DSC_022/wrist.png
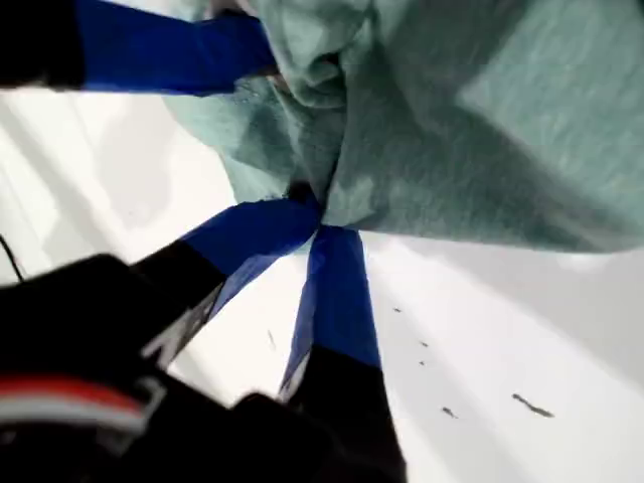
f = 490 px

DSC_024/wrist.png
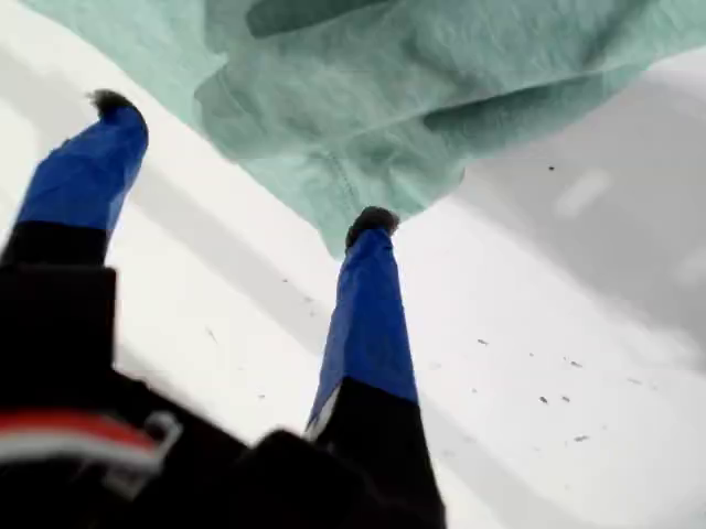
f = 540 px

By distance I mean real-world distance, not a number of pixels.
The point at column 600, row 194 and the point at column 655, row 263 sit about 3.1 centimeters from each other.
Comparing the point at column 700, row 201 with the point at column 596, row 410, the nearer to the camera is the point at column 700, row 201.
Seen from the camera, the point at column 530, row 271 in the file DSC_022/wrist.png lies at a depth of 13.8 centimeters.
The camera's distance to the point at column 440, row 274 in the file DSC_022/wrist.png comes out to 15.6 centimeters.
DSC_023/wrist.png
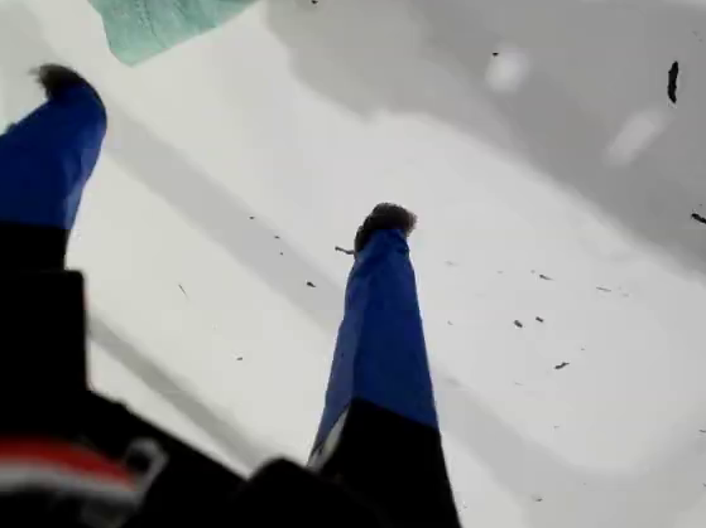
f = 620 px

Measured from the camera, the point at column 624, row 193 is 18.9 centimeters away.
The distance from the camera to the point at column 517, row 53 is 17.4 centimeters.
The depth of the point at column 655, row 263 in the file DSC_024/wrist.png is 17.0 centimeters.
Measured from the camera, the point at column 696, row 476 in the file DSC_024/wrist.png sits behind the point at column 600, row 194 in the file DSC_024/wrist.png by 6.6 centimeters.
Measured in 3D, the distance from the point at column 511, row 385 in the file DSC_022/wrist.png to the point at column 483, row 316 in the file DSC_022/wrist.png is 2.9 centimeters.
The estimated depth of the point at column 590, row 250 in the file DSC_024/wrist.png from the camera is 17.5 centimeters.
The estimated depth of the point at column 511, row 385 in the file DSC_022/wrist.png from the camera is 16.5 centimeters.
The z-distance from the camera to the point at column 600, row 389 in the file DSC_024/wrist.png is 21.5 centimeters.
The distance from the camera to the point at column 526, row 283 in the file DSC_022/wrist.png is 14.1 centimeters.
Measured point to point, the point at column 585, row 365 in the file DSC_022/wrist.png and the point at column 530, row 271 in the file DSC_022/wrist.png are 3.4 centimeters apart.
